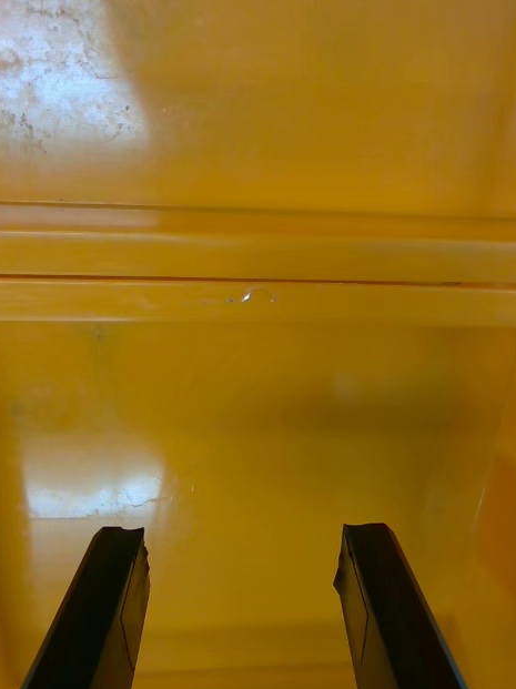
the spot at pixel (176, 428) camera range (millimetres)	236
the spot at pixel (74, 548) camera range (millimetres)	256
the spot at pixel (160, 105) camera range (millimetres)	184
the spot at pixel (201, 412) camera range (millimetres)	234
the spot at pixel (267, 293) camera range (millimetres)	150
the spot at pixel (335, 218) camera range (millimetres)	206
